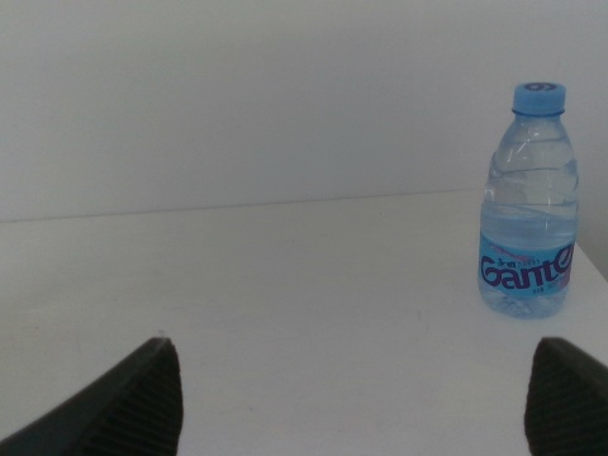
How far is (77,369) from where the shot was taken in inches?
15.82

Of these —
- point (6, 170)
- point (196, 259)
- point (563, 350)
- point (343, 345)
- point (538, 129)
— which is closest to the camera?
point (563, 350)

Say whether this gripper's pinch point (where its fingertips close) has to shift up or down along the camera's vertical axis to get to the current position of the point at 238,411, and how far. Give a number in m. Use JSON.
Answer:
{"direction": "down", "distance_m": 0.079}

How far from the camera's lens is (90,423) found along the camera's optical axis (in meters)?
0.083

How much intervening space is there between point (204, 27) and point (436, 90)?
0.231 meters

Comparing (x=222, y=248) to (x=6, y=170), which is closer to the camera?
(x=222, y=248)

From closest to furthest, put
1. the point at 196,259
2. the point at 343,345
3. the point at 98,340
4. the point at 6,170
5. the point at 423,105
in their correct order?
the point at 343,345, the point at 98,340, the point at 196,259, the point at 423,105, the point at 6,170

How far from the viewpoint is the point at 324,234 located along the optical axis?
55.2 cm

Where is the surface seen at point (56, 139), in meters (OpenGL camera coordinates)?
(-0.254, 0.090, -0.596)

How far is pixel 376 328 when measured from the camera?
410mm

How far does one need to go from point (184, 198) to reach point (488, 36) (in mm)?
349

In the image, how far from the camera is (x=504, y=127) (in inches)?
22.85

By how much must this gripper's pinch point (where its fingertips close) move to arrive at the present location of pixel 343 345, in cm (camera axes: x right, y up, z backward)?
(1.8, -4.9, -27.9)

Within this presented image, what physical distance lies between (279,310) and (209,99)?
244 millimetres

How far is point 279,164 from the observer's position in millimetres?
603

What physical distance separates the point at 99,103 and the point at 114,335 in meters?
0.256

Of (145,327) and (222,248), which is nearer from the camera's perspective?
(145,327)

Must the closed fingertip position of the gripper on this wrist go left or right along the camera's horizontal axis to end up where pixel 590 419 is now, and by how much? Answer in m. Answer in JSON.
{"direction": "right", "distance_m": 0.037}

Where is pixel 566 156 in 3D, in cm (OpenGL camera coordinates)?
(17.1, 4.7, -37.1)

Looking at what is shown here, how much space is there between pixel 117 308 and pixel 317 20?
313mm

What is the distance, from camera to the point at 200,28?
0.542 metres

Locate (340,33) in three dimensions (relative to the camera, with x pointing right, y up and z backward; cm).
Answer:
(3.4, 18.3, -54.1)

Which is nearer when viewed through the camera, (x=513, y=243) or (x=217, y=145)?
(x=513, y=243)

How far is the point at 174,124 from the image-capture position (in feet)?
1.923

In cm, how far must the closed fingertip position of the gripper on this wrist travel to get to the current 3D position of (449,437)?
22.5

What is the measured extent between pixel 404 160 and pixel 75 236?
0.352m

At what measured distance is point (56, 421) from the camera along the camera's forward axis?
0.084 meters
